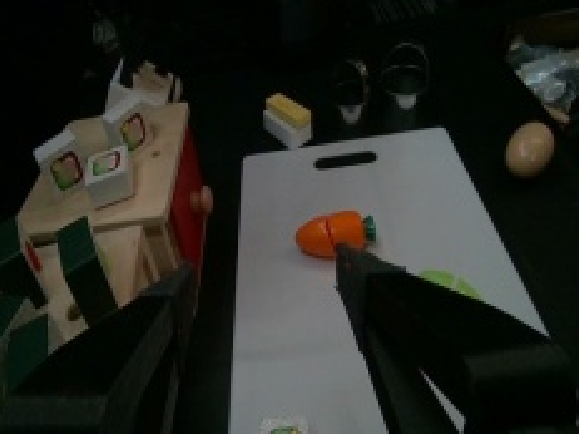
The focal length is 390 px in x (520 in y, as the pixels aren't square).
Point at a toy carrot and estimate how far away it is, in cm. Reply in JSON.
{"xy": [317, 237], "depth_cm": 34.0}
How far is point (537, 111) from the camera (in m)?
0.451
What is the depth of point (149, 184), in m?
0.296
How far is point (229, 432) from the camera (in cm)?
27.3
